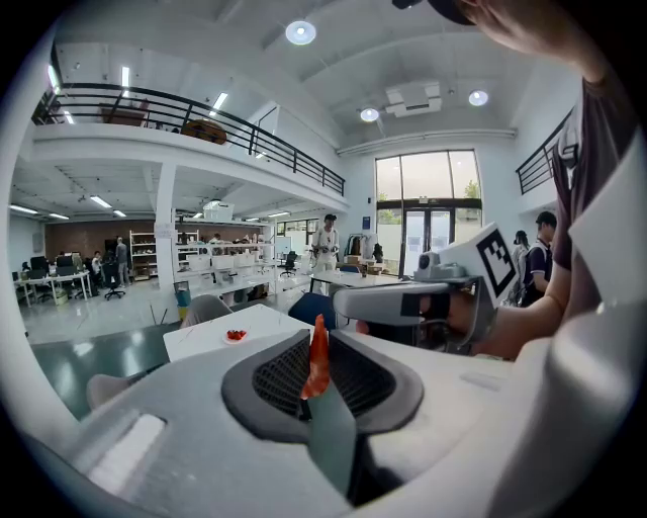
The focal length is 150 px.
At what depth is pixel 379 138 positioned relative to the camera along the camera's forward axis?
14.756ft

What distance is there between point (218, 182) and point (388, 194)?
525.1 centimetres

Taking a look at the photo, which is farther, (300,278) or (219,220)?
(300,278)

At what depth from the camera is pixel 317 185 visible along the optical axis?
13.216 feet

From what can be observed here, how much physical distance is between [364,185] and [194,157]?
17.037 ft

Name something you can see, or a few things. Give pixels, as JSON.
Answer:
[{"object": "red-orange shrimp", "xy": [317, 359]}]

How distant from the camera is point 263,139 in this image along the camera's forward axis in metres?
2.796

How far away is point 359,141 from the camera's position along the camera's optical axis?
4889 mm

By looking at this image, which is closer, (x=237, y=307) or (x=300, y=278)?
(x=237, y=307)

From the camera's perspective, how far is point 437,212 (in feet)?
13.741

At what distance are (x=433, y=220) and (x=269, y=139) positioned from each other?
5293mm

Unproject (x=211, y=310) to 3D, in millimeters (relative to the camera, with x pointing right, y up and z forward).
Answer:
(-875, -426, 1039)

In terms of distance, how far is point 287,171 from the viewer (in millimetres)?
3101

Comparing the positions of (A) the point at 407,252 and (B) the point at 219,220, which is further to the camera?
(A) the point at 407,252

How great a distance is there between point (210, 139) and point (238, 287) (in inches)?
114.46

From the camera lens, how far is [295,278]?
547.2 centimetres

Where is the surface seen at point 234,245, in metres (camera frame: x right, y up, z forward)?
(-1.531, 0.208, 2.479)

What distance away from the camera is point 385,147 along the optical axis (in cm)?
460.8
